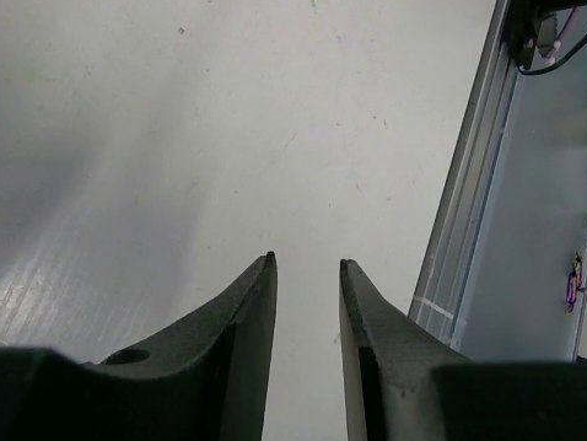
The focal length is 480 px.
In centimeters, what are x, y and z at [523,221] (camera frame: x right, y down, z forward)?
(29.0, 0.2, 58.6)

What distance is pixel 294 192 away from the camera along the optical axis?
0.303m

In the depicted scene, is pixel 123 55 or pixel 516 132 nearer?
pixel 123 55

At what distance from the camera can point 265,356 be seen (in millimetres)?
128

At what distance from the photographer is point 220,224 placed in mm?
265

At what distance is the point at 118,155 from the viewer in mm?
223

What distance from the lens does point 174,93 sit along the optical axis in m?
0.240

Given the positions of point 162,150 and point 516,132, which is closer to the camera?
point 162,150

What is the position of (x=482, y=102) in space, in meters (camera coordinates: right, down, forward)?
(0.195, -0.122, 0.481)

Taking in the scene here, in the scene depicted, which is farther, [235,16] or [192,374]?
[235,16]

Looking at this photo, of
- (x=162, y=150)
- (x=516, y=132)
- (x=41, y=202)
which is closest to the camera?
(x=41, y=202)

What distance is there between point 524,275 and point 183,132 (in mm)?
516

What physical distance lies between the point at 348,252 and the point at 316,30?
6.03 inches

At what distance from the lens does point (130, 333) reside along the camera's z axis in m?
0.234

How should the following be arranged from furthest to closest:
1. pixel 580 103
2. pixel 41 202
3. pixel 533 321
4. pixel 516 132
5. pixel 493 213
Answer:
1. pixel 580 103
2. pixel 533 321
3. pixel 516 132
4. pixel 493 213
5. pixel 41 202

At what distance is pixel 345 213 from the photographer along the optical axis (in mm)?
341

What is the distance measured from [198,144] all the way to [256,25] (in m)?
0.079

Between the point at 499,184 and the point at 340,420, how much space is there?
0.316 m

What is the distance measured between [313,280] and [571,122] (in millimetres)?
598

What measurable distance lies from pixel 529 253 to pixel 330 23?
44.4 cm

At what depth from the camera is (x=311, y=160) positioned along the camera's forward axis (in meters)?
0.312

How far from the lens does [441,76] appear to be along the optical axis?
16.65 inches

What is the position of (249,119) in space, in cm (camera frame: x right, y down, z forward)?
(-2.4, -5.7, 27.4)
